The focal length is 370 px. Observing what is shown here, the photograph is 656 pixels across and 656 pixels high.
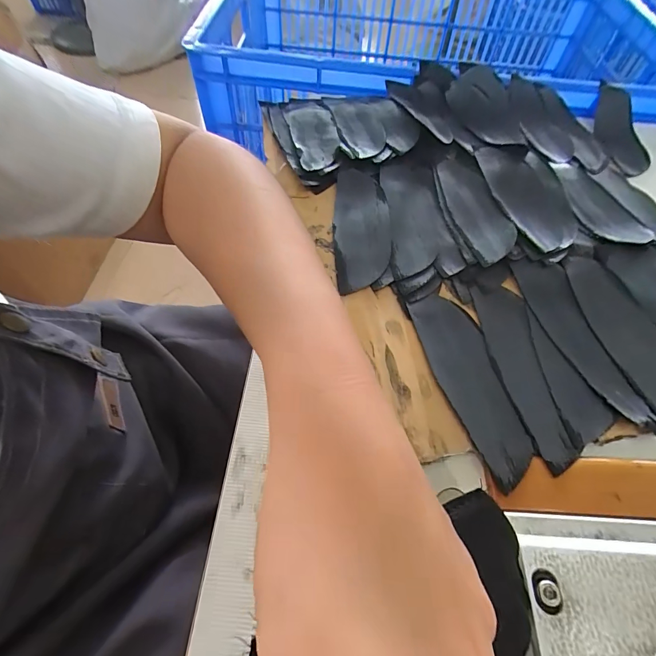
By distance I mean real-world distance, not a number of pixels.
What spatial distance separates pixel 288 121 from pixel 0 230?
0.29 meters

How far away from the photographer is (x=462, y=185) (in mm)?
341

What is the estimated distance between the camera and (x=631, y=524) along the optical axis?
191 millimetres

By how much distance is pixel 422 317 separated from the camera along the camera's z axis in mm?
268

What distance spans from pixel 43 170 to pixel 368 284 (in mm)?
201

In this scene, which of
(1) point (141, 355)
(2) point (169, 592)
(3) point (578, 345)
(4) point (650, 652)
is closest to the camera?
(4) point (650, 652)

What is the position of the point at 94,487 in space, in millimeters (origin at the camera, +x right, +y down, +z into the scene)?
(-187, 128, 294)

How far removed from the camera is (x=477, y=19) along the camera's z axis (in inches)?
28.39

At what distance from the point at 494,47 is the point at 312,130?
2.406ft

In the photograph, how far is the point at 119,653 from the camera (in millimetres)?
262

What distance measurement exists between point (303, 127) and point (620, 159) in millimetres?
340

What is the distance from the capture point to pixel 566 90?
1.439 feet

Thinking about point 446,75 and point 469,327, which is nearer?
point 469,327

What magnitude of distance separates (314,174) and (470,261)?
0.16 meters

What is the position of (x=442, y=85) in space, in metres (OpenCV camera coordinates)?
(0.129, -0.274, 0.413)

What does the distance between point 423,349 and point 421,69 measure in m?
0.35

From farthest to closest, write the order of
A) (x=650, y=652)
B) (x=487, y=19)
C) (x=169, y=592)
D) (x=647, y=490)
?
(x=487, y=19) > (x=169, y=592) > (x=647, y=490) > (x=650, y=652)

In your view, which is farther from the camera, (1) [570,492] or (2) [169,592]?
(2) [169,592]

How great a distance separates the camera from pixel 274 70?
0.43m

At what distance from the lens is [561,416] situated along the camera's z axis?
0.23 meters

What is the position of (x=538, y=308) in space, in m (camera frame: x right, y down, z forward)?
(0.155, -0.014, 0.269)

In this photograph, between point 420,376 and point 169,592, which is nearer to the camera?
point 420,376

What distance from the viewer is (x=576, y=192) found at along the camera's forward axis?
34.0cm
